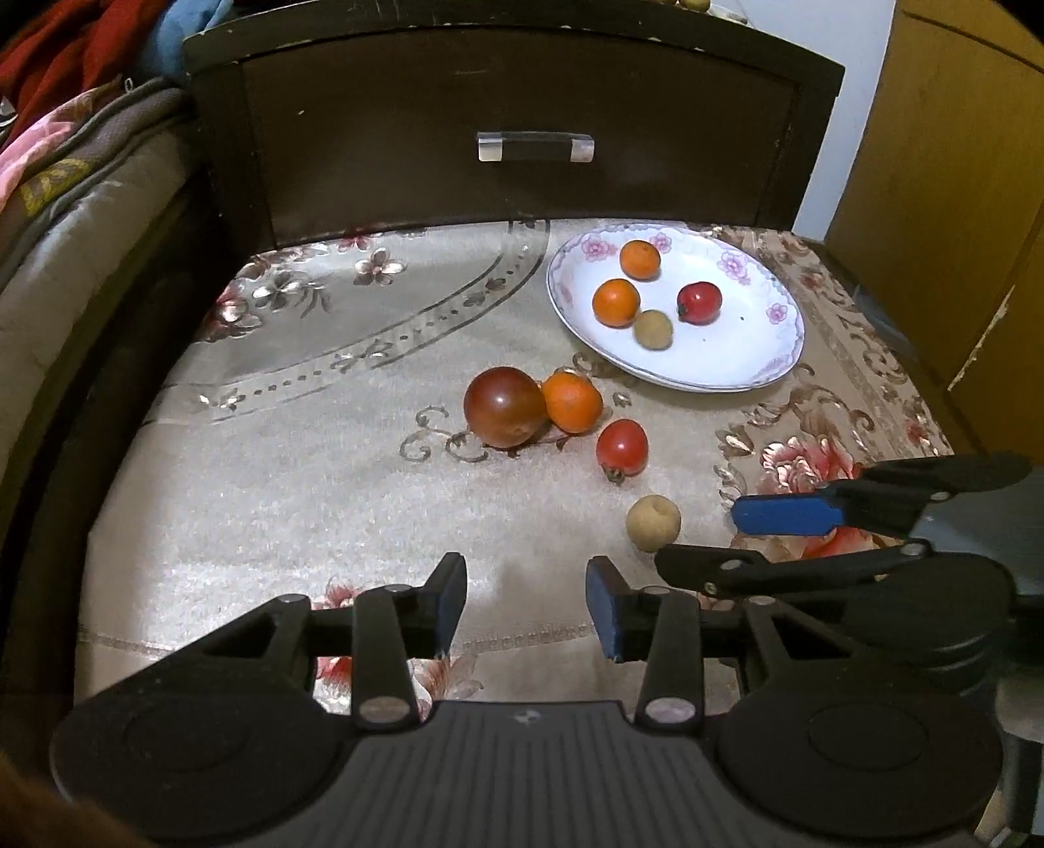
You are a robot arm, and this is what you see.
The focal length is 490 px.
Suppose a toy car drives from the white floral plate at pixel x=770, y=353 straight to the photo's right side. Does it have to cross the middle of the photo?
no
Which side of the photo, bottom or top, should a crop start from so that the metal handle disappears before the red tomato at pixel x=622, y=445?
top
